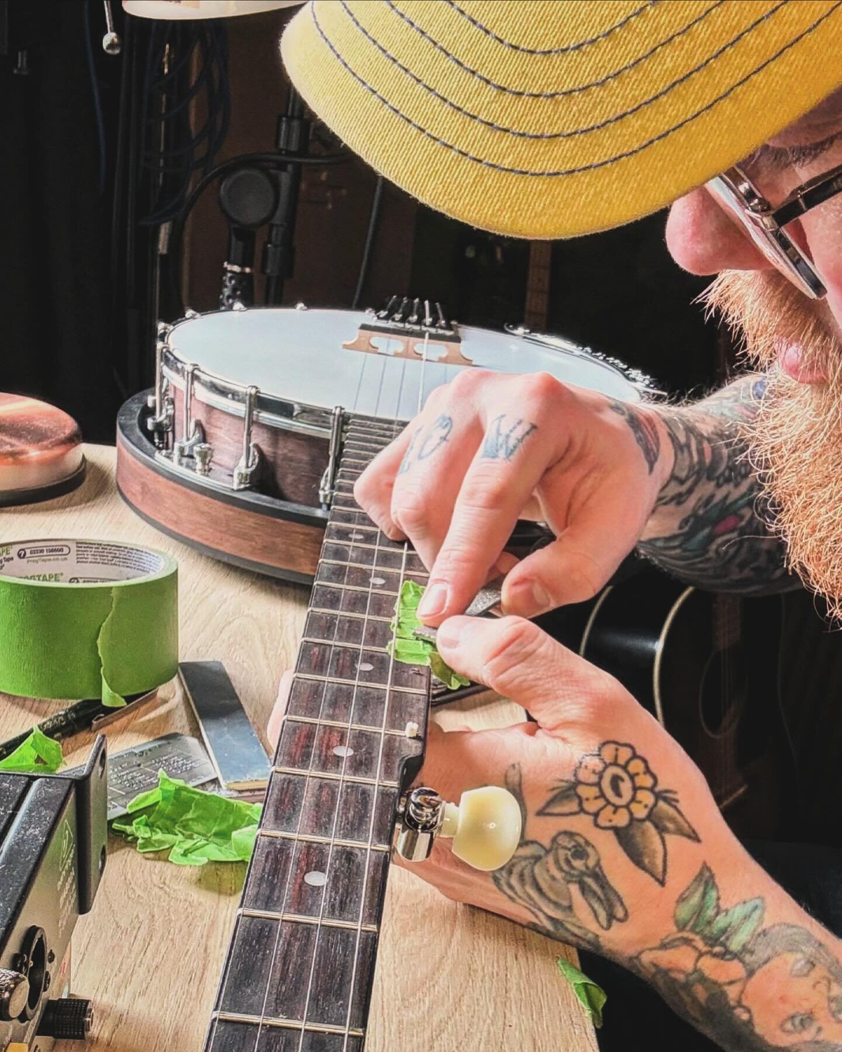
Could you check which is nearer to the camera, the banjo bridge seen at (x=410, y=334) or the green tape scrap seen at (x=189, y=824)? That would be the green tape scrap.
